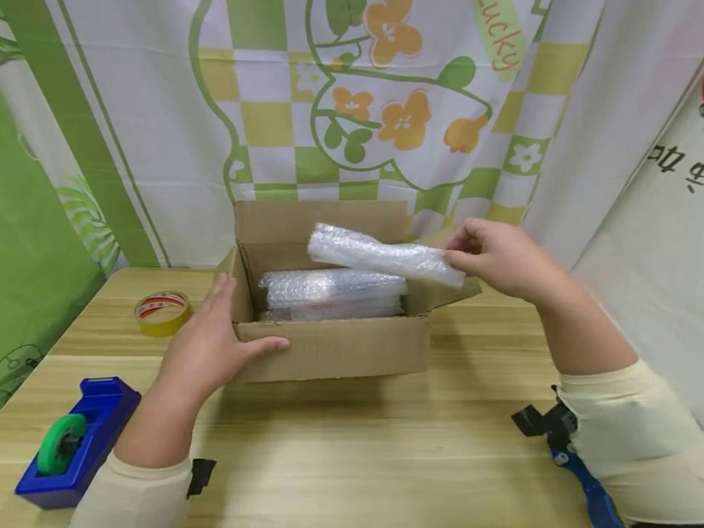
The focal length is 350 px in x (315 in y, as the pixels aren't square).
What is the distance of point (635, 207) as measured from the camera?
0.660 m

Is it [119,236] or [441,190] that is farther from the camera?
[119,236]

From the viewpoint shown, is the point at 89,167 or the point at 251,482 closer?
the point at 251,482

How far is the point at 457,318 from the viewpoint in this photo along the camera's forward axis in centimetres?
68.2

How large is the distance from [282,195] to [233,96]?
0.183 meters

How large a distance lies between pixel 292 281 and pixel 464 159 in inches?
14.04

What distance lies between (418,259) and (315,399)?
0.982 ft

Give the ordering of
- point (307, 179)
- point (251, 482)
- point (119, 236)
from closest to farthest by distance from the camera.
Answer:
1. point (251, 482)
2. point (307, 179)
3. point (119, 236)

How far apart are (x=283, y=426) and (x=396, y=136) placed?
1.697ft

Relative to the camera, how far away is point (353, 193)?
25.30 inches

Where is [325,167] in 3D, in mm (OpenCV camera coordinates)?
(-44, -179, 594)

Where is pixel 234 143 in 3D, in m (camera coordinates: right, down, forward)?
(-0.184, -0.209, 0.560)

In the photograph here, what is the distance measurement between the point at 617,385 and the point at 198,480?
411 mm

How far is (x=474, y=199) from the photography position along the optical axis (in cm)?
67.4

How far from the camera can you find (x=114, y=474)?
31.6 centimetres

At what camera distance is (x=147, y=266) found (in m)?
0.788

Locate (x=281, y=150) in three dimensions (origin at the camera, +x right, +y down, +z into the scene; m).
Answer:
(-0.115, -0.205, 0.580)

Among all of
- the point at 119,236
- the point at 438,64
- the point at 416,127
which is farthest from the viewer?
the point at 119,236

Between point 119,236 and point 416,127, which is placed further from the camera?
point 119,236

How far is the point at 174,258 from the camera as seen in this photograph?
0.763 metres

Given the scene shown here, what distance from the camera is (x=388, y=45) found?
47.1 cm

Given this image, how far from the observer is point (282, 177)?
1.996 feet

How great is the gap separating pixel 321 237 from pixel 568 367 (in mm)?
300
